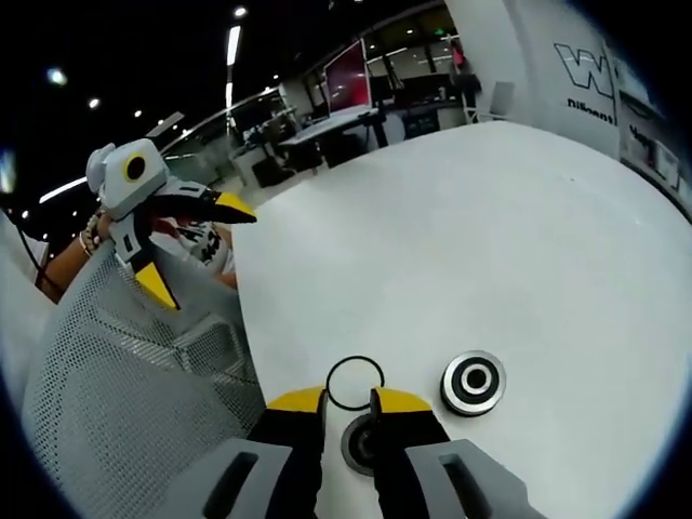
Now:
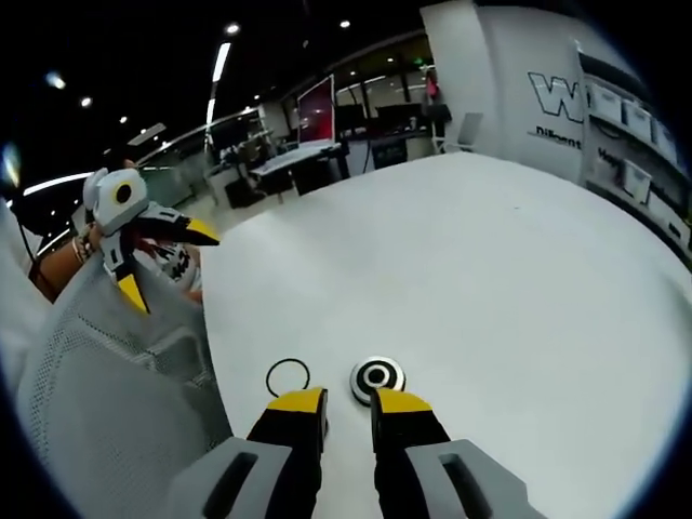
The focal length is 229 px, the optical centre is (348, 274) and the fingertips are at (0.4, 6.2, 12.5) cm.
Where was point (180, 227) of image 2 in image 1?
[206, 203]
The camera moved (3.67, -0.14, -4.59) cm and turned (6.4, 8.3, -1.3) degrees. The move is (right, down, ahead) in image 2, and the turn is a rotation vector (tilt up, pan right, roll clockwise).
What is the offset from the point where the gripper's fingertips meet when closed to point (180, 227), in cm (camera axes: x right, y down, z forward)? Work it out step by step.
In image 1: (206, 203)
Lens distortion: too large to triangulate
Estimated depth ≈ 21.6 cm
Right of the camera ≈ -20.3 cm
Down from the camera ≈ -5.7 cm
From the fingertips = (right, down, depth) − fingertips = (-20.3, -5.7, 21.6) − (0.4, 6.2, 12.5) = (-20.7, -11.9, 9.1) cm
Would closing now pinch that exact spot? no
